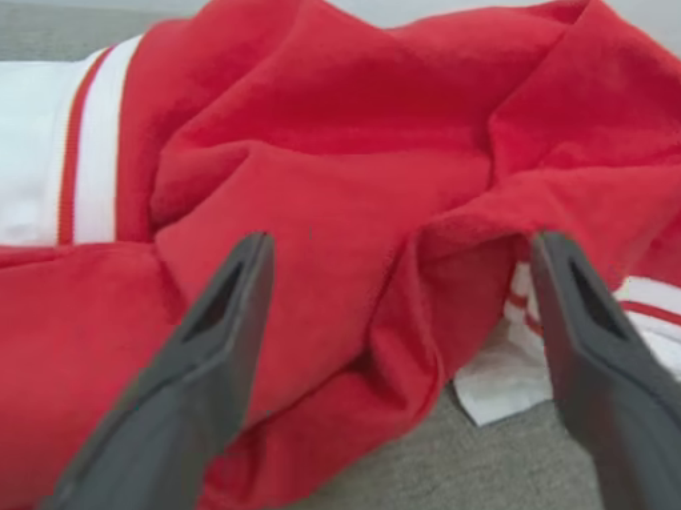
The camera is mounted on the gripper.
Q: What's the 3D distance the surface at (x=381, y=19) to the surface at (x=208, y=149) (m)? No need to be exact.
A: 0.47m
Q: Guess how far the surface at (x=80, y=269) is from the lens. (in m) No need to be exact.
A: 0.15m
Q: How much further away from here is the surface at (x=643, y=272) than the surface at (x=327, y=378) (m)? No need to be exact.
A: 0.05m
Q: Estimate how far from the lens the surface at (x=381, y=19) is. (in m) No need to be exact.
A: 0.59m
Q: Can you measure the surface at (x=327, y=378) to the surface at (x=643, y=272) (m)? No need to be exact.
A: 0.12m
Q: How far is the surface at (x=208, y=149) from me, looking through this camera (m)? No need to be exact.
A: 0.17m
